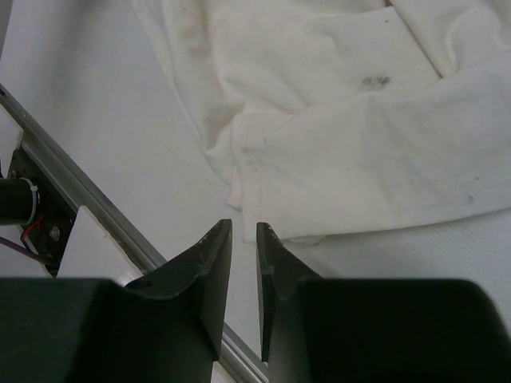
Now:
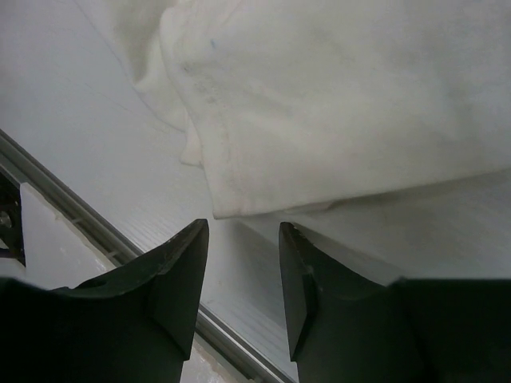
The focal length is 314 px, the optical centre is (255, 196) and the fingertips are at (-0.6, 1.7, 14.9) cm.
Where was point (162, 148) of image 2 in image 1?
[212, 194]
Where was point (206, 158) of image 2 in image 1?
[244, 203]
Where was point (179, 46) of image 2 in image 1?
[243, 137]
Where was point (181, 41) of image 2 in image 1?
[245, 135]
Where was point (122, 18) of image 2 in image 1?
[209, 115]
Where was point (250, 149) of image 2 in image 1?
[274, 202]
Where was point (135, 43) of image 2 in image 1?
[213, 129]
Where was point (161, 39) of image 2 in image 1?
[232, 131]
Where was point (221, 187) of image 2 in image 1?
[251, 222]
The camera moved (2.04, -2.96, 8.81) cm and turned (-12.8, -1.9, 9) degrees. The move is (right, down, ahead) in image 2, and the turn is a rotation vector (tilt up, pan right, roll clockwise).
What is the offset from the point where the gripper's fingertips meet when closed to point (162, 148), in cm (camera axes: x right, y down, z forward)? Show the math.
Match in image 1: (212, 194)
Lens distortion: small
With the camera's turn undone = (212, 194) rotated by (12.8, 1.9, -9) degrees = (216, 129)
Shift in x = 216 - 162 = 54 px
Pixels from centre = 216 - 255 = -39 px
Depth = (focal length * move right - pixels from centre * move ahead) / shift = (314 * 2.04 - (-39) * 8.81) / 54 = (640.56 - (-343.59)) / 54 = 984.15 / 54 = 18.2 cm
Right of the camera = (x - centre x) * depth / focal length = (162 - 255) * 18.2 / 314 = -5.4 cm
Down from the camera = (y - centre y) * depth / focal length = (148 - 196) * 18.2 / 314 = -2.8 cm
Offset = (right, down, depth) - fingertips = (-5.4, -2.8, 18.2) - (-0.6, 1.7, 14.9) = (-4.8, -4.5, 3.3) cm
Between the fingers? no
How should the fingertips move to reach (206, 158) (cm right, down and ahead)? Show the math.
Match in image 1: (244, 203)
Lens distortion: small
With the camera's turn undone = (244, 203) rotated by (12.8, 1.9, -9) degrees = (250, 133)
Shift in x = 250 - 206 = 44 px
Pixels from centre = 250 - 255 = -5 px
Depth = (focal length * move right - pixels from centre * move ahead) / shift = (314 * 2.04 - (-5) * 8.81) / 44 = (640.56 - (-44.05)) / 44 = 684.61 / 44 = 15.6 cm
Right of the camera = (x - centre x) * depth / focal length = (206 - 255) * 15.6 / 314 = -2.4 cm
Down from the camera = (y - centre y) * depth / focal length = (158 - 196) * 15.6 / 314 = -1.9 cm
Offset = (right, down, depth) - fingertips = (-2.4, -1.9, 15.6) - (-0.6, 1.7, 14.9) = (-1.8, -3.6, 0.7) cm
Between the fingers? no
